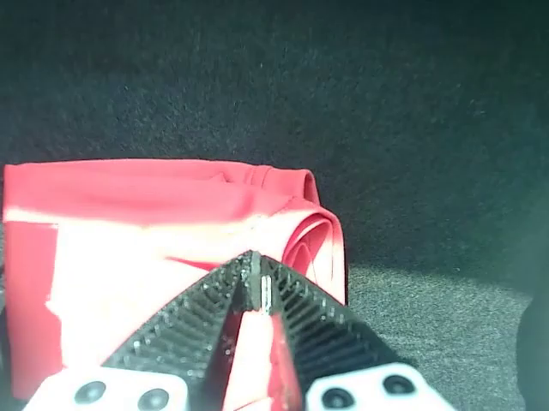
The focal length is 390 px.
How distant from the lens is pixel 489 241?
0.199 metres

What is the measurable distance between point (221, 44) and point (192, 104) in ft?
0.120

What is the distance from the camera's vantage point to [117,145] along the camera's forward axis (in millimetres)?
227

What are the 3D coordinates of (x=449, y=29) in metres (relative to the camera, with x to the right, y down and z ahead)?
(0.090, -0.086, 0.196)

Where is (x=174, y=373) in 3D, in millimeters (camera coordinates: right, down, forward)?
(-20, 36, 81)

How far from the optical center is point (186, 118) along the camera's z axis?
0.722 feet

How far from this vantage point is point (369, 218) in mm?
207

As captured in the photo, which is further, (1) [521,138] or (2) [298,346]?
(1) [521,138]

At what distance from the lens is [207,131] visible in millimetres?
219

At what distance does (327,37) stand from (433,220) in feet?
0.363

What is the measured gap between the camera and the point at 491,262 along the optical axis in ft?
0.654

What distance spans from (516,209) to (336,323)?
0.148 m

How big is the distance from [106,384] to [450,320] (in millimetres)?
183

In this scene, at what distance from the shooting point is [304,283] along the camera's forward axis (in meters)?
0.114

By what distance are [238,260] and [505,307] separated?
153mm

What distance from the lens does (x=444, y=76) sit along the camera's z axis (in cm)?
19.8

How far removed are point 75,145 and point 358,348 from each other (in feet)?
0.678

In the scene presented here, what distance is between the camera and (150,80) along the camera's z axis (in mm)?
222

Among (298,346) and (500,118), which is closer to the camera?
(298,346)

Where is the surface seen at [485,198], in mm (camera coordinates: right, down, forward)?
(109, -1, 198)
